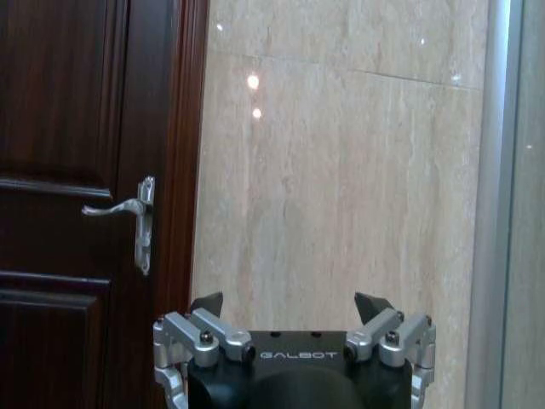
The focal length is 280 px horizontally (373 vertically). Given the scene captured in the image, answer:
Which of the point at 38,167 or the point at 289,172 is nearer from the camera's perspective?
the point at 289,172

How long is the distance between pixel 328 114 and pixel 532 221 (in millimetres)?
357

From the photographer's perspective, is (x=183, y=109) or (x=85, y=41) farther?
(x=85, y=41)

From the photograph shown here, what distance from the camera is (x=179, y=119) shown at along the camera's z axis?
1.505 ft

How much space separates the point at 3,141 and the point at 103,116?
0.649ft

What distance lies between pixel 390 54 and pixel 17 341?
83.7 cm

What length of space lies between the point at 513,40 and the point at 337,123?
1.013 feet

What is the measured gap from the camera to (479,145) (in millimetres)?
496

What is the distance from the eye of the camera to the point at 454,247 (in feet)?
1.621

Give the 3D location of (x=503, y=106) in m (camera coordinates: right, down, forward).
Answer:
(0.390, -0.131, 0.468)

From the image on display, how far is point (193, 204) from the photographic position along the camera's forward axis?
17.79 inches

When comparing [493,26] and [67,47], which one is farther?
[67,47]

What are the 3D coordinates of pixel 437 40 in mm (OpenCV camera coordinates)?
(292, -227, 494)

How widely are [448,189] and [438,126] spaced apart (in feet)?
0.285

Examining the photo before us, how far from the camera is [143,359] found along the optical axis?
0.566 metres

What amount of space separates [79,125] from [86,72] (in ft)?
0.271

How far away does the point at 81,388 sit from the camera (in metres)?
0.562

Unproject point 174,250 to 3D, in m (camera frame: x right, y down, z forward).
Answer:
(-0.166, 0.052, 0.454)

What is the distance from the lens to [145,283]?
567mm

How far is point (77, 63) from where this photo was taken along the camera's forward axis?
562 mm

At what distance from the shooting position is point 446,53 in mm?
494
